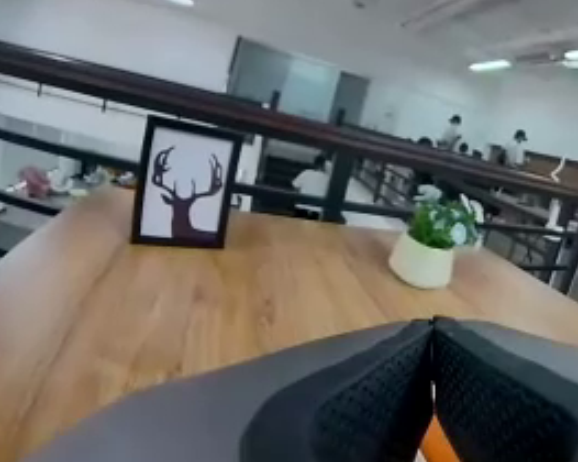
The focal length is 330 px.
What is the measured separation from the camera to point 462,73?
499.0 centimetres

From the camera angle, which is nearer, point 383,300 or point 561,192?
point 383,300

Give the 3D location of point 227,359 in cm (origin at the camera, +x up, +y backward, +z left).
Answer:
(-13.6, -37.6, 6.9)

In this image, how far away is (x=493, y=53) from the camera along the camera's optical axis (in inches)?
174.30

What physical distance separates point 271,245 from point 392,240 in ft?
1.018

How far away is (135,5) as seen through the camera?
5164 millimetres

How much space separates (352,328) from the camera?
0.458 meters

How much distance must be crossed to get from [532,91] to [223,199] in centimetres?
634.4

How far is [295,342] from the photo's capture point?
1.374 feet

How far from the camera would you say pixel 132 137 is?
19.253 feet

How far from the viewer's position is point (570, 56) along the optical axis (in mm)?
2981

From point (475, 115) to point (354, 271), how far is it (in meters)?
5.977

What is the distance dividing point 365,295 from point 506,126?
20.003 feet

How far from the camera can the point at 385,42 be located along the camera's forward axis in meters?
5.174

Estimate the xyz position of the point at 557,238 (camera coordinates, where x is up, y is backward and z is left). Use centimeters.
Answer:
(-9.1, -119.5, -118.3)

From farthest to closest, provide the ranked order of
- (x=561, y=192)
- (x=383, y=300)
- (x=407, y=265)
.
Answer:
1. (x=561, y=192)
2. (x=407, y=265)
3. (x=383, y=300)

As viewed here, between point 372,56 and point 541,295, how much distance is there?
576.2 cm

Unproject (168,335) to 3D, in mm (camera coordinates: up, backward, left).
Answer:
(-115, -394, 136)

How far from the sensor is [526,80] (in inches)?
180.98

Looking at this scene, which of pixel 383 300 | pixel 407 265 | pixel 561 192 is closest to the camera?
pixel 383 300

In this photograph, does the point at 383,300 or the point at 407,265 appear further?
the point at 407,265

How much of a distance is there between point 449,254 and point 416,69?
587.6 centimetres
